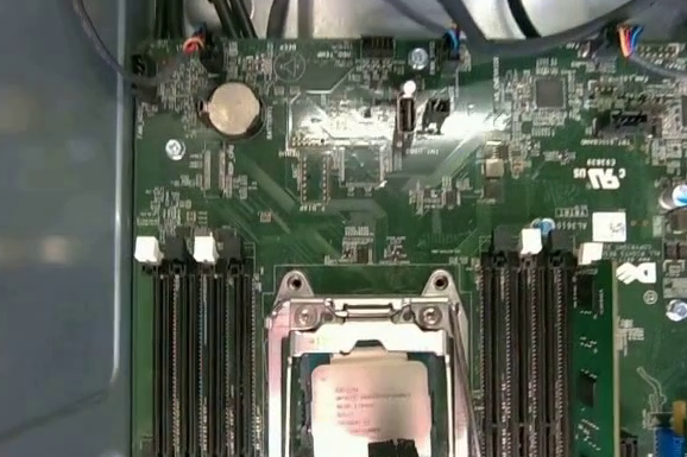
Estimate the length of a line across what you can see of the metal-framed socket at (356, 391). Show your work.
Actual size ≈ 7.6 cm
Edge pixels: (268, 391), (468, 391)
Size in pixels = 468 − 268 = 200 px
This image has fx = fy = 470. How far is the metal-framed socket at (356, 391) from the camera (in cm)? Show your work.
Depth = focal length × actual size ÷ size in pixels = 470 × 7.6 ÷ 200 = 17.9 cm
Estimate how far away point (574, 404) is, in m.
0.17
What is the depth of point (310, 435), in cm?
17.4
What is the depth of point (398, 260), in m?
0.18
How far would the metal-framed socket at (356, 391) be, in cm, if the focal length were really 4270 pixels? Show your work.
Depth = focal length × actual size ÷ size in pixels = 4270 × 7.6 ÷ 200 = 162.3 cm
